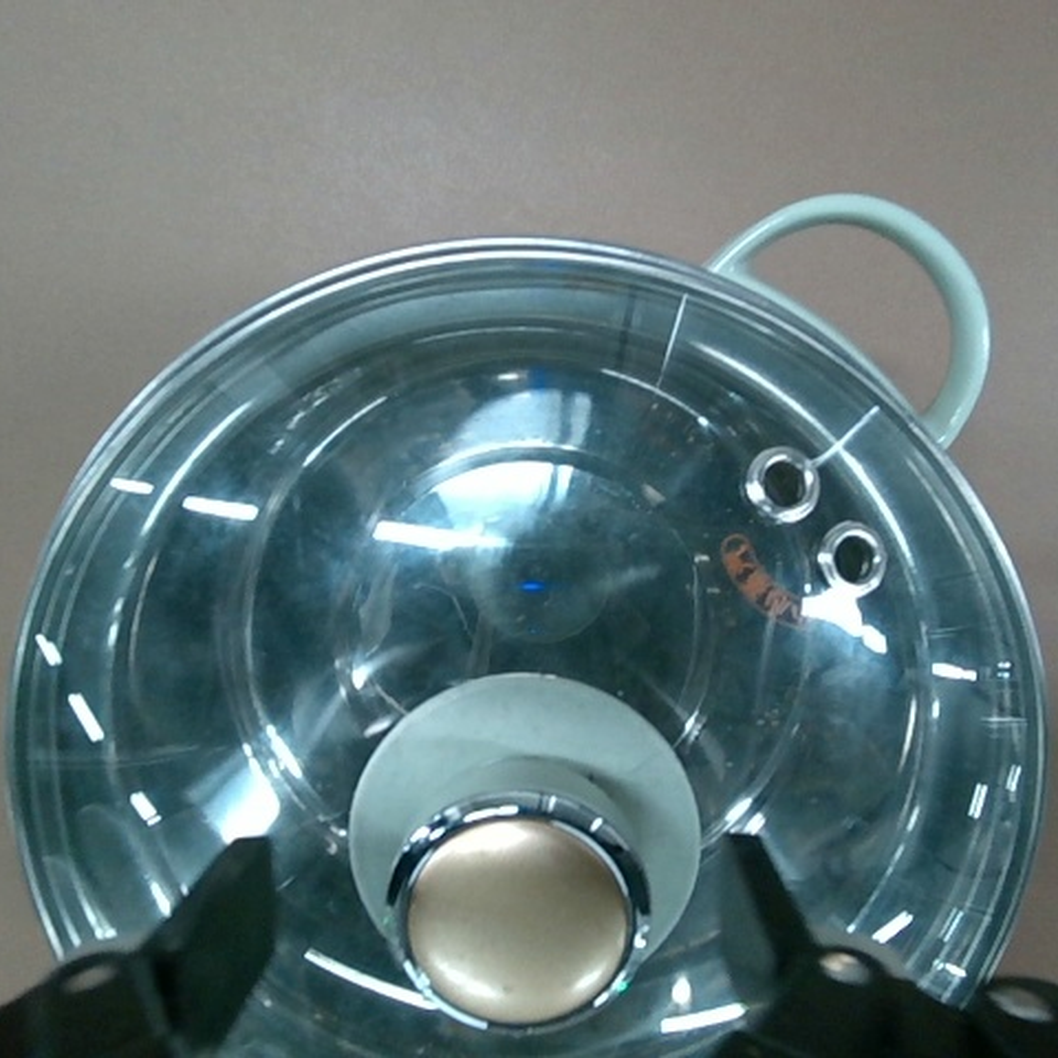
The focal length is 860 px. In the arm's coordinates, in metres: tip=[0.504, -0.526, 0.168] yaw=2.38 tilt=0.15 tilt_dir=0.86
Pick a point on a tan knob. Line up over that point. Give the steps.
Tan knob: pixel (516, 913)
Spot straight below the gripper: (497, 861)
Gap right in the image ~ 0.004 m
Gap up in the image ~ 0.004 m
Image right, in the arm's axes = (cos(yaw), sin(yaw)) = (cos(2.38), sin(2.38)) = (-0.724, 0.690)
Image up, in the arm's axes = (-sin(yaw), cos(yaw)) = (-0.690, -0.724)
Move = gap right * image right + gap up * image up = 0.004 * (-0.724, 0.690) + 0.004 * (-0.690, -0.724) = (-0.006, 0.000) m
Target = tip + move = (0.504, -0.526) + (-0.006, 0.000) = (0.498, -0.526) m
Length of the move = sqrt((-0.006)**2 + 0.000**2) = 0.006 m
Lined up before moving (within 0.02 m)? 0.006 < 0.02, so yes
